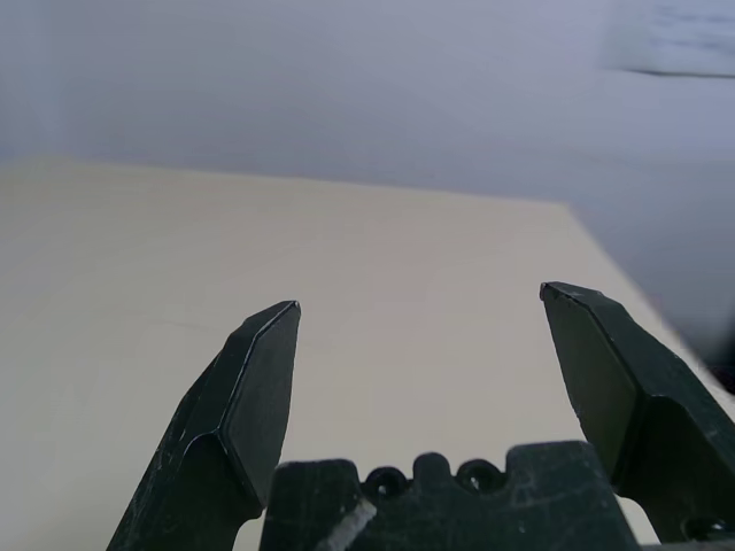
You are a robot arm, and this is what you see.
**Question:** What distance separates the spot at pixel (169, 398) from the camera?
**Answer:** 35.3 centimetres.

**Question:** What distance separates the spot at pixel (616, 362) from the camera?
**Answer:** 8.5 centimetres.

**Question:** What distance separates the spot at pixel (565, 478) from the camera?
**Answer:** 6.0 centimetres.

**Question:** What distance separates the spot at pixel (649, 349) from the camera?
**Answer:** 8.6 centimetres.

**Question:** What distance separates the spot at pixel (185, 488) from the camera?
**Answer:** 7.1 centimetres.

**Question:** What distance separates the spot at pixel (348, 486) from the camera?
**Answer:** 6.2 centimetres.

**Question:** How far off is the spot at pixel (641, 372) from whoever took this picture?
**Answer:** 8.0 centimetres.

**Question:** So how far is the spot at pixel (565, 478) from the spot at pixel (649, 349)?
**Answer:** 4.0 centimetres.

